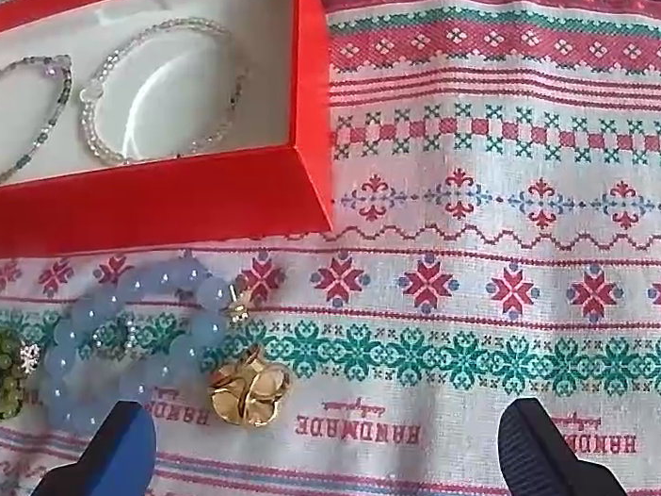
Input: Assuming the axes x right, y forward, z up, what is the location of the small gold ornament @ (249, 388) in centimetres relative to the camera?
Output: (-2.5, 18.4, -4.2)
